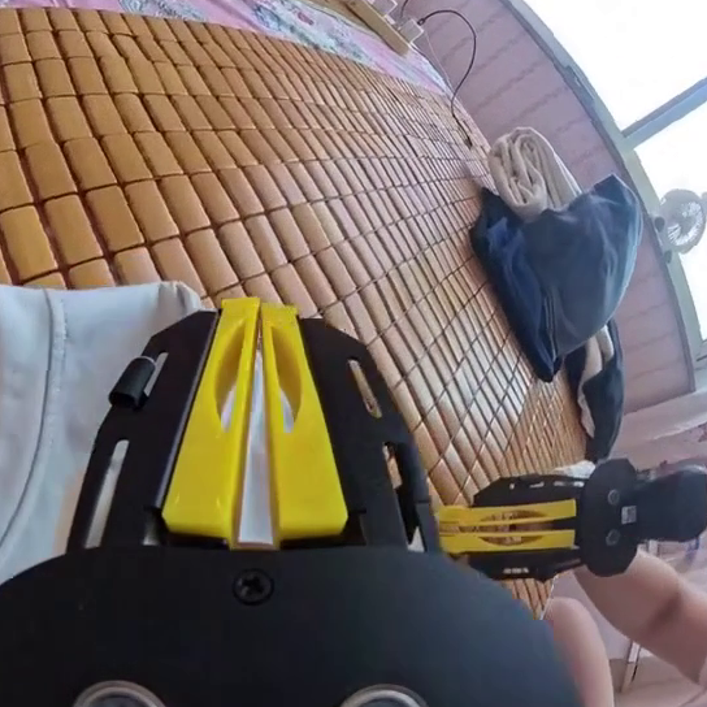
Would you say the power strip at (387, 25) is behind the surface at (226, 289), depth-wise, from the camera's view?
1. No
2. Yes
2
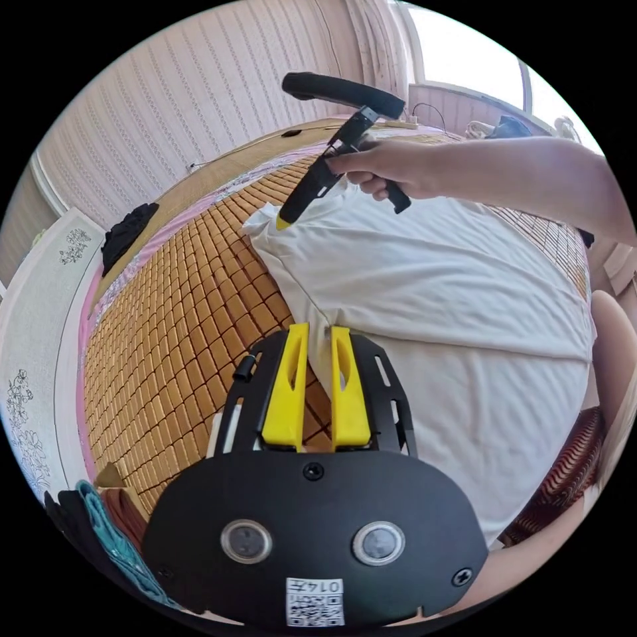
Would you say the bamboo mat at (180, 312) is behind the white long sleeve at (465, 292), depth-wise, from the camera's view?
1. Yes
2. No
1
